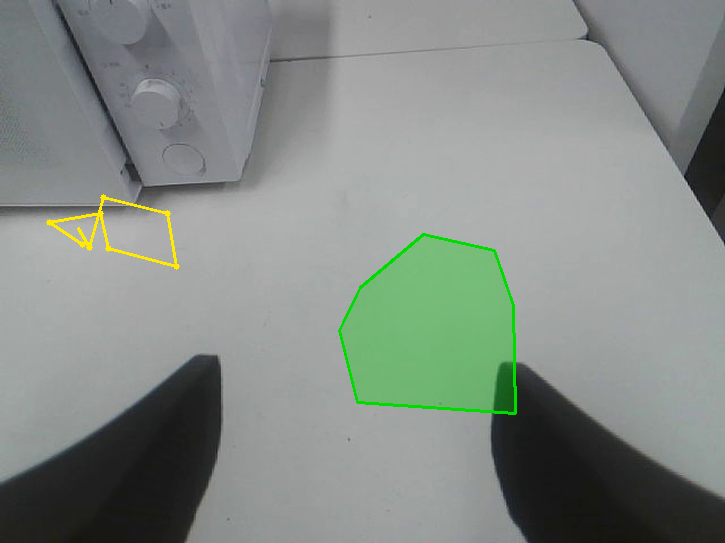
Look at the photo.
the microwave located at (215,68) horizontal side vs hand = left
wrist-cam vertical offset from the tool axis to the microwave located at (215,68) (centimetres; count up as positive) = +4.6
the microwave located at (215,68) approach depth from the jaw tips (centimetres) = 38.7
